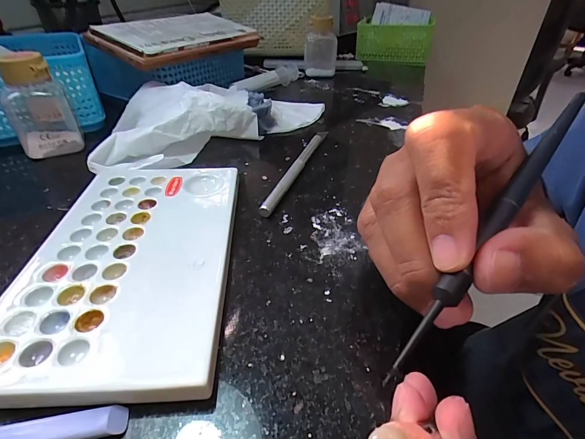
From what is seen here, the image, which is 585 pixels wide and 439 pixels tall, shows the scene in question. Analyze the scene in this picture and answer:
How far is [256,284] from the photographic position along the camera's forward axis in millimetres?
166

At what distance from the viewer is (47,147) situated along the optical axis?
0.265 metres

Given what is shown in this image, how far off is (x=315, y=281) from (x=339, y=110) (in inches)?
9.89

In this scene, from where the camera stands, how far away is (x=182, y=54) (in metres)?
0.319

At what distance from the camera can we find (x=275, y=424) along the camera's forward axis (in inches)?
4.58

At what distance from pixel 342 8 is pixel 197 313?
0.708 metres

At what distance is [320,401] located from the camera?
0.123 meters

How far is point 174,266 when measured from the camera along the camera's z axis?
0.163 metres

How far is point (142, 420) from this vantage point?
0.380 feet

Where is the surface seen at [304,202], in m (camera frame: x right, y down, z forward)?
(0.008, -0.012, 0.225)

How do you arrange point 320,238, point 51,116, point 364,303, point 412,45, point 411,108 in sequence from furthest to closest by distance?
point 412,45 > point 411,108 > point 51,116 > point 320,238 > point 364,303

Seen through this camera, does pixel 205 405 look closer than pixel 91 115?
Yes

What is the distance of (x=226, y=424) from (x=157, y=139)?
0.683 feet

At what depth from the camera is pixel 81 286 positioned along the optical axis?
0.151m

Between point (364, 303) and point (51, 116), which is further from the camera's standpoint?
point (51, 116)

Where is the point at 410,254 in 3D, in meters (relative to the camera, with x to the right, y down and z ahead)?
(0.040, 0.012, 0.115)

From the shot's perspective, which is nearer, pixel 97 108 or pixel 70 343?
pixel 70 343

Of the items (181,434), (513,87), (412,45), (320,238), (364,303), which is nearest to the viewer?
(181,434)

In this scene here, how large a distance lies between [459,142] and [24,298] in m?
0.180

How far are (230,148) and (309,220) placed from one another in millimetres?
123

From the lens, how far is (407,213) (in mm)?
117

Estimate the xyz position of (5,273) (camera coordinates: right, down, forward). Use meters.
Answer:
(-0.145, 0.027, 0.170)

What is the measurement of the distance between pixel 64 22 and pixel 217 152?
441mm
